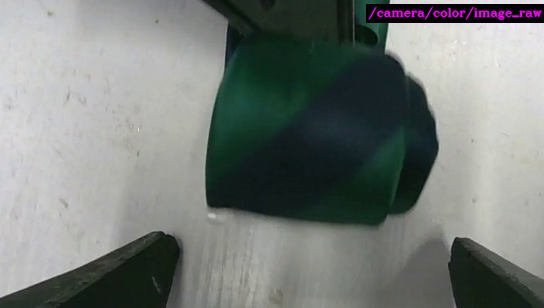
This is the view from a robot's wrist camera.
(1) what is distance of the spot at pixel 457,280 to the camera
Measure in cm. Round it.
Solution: 13 cm
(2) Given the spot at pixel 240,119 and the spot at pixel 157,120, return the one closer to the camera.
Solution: the spot at pixel 240,119
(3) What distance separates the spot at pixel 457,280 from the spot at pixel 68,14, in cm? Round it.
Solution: 16 cm
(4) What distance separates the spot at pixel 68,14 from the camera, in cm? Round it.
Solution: 18 cm
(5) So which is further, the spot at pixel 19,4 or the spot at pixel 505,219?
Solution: the spot at pixel 19,4
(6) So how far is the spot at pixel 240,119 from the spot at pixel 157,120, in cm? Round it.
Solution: 6 cm
